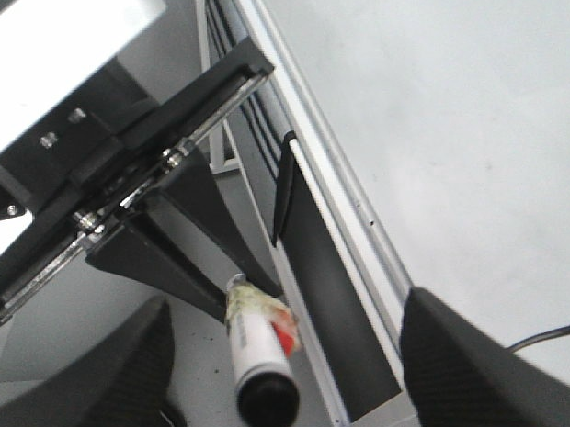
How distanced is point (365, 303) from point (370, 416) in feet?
0.491

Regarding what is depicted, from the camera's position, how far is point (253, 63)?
19.4 centimetres

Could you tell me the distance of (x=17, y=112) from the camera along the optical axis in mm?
102

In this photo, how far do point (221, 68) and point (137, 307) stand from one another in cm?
108.9

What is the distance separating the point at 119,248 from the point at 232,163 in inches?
47.23

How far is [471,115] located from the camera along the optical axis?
0.225 m

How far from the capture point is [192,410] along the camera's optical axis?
1055 mm

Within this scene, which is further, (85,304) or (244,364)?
(85,304)

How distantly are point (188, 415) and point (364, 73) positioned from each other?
961mm

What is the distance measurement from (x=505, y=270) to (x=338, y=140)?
197 mm

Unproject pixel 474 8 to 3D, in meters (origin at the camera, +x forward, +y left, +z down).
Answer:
(0.207, -0.088, -0.095)

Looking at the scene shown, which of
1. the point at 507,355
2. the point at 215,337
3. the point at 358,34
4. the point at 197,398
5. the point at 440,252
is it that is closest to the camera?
the point at 507,355

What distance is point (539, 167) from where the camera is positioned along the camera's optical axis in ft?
0.633

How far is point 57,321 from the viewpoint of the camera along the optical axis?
112.9 centimetres

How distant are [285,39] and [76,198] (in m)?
0.342

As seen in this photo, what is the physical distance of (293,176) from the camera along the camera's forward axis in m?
0.610

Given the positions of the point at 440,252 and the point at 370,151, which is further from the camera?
the point at 370,151

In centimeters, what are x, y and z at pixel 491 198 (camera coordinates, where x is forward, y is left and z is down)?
(22.6, -10.4, -0.7)

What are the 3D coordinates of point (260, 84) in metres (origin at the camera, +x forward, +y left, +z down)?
(0.200, 0.011, -0.058)

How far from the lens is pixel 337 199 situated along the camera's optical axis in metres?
0.421

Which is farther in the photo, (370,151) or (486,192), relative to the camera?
(370,151)

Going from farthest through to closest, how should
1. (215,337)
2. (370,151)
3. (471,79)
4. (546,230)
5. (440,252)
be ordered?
(215,337) > (370,151) > (440,252) > (471,79) > (546,230)

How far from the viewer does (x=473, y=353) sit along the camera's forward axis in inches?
3.20
